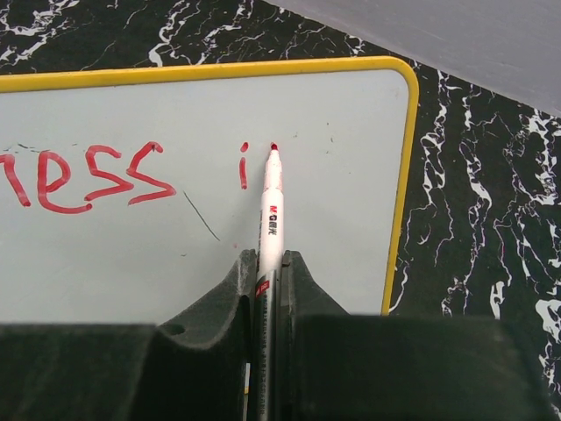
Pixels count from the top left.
The distance from the camera to pixel (493, 202) is four hundred two millimetres.
Pixel (92, 211) appears at a camera distance of one hundred seventy-two millimetres.
In terms of distance to the camera, between pixel (543, 352) and pixel (525, 174) the larger belongs to pixel (525, 174).
From the camera's viewpoint, the closer of pixel (244, 294) and pixel (314, 139) is pixel (244, 294).
